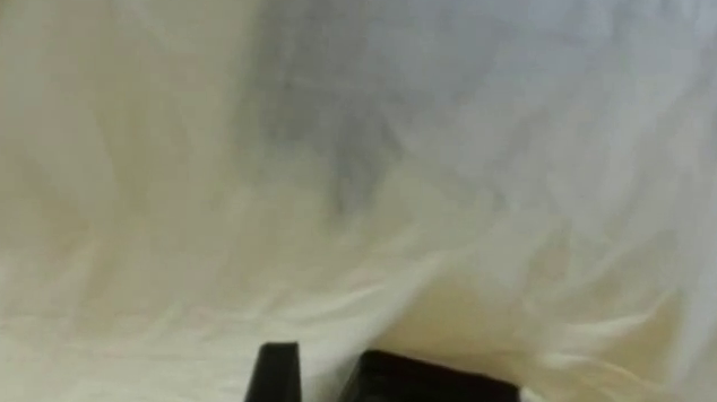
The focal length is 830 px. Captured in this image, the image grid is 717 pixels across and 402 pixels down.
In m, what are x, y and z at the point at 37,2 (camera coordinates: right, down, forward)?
(-0.070, -0.043, 0.187)

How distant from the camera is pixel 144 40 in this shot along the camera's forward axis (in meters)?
0.188

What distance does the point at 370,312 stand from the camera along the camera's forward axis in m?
0.229

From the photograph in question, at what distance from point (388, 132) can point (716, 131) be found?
102 mm

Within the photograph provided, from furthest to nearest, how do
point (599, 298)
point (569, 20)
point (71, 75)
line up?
point (599, 298) → point (569, 20) → point (71, 75)

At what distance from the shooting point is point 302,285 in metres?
0.217

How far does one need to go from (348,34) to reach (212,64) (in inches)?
1.25

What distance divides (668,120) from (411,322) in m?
0.091

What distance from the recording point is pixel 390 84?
0.199 m

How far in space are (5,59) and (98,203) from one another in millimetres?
38

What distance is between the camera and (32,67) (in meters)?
0.189

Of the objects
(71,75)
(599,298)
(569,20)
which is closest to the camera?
(71,75)

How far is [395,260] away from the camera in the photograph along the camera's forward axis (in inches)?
8.60

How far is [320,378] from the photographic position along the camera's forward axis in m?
0.249

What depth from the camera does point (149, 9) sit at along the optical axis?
0.187 metres

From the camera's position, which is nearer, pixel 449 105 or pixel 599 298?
pixel 449 105

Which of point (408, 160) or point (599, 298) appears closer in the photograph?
point (408, 160)

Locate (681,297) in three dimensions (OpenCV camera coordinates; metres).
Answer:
(0.098, 0.029, 0.247)

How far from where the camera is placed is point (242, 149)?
19.7 cm

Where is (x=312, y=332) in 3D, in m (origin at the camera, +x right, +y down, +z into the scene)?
(-0.013, 0.037, 0.230)

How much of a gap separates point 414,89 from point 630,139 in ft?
0.220

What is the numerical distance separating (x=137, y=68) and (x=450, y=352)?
12.3cm

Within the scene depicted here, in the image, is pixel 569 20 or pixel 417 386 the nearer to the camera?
pixel 569 20
